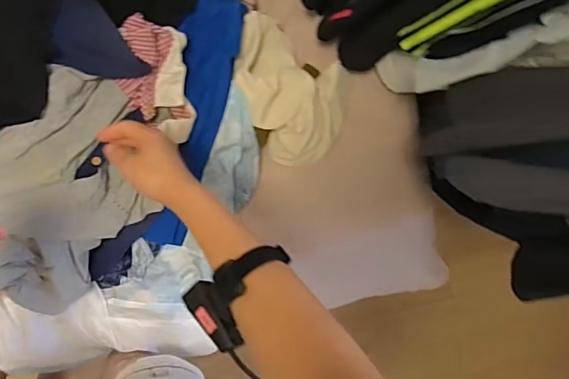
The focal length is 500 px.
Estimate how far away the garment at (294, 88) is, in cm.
79.5
